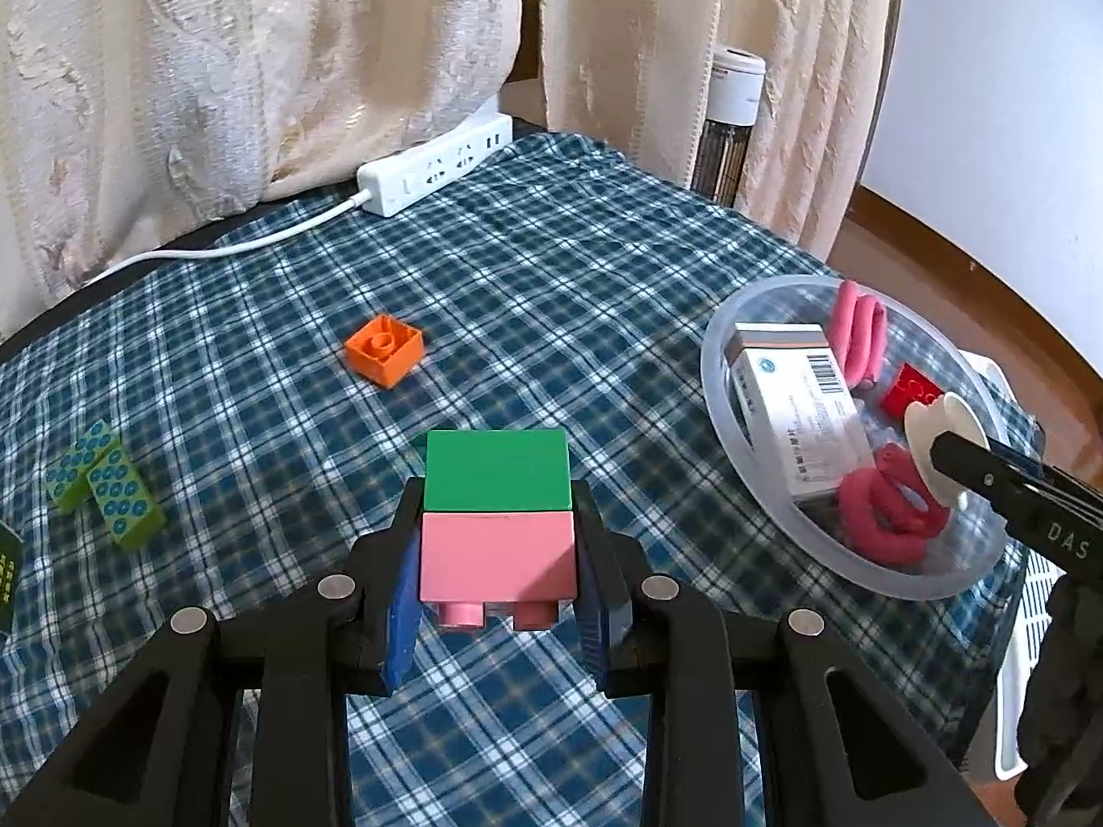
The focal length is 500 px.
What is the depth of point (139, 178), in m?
0.319
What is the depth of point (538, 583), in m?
0.093
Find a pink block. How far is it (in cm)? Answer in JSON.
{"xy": [498, 557], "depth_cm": 9.5}
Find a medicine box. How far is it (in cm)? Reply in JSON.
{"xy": [792, 410], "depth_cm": 21.3}
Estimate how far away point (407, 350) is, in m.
0.269
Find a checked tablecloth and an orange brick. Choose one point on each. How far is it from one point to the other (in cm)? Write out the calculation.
Checked tablecloth: at (268, 333), depth ≈ 30.9 cm
Orange brick: at (385, 349), depth ≈ 26.7 cm
Offset across the image ≈ 9.2 cm
Depth offset = 30.9 − 26.7 = 4.2 cm
Distance = √(offset across the image² + depth offset²) = √(9.2² + 4.2²) = 10.1 cm
